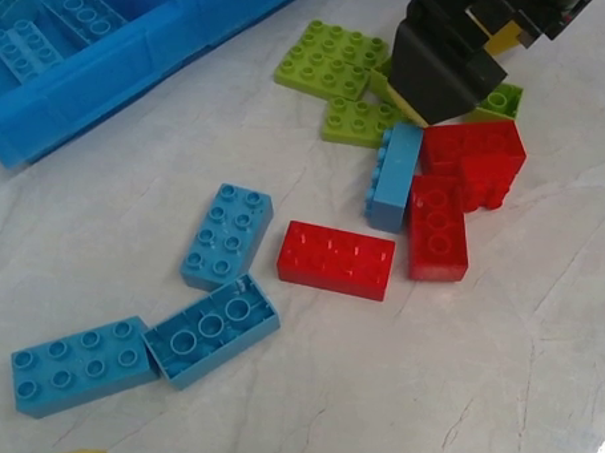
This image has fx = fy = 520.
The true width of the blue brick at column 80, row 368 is 3.4 centimeters.
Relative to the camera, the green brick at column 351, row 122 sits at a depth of 35.3 centimeters.
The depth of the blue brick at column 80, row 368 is 26.0 centimeters.
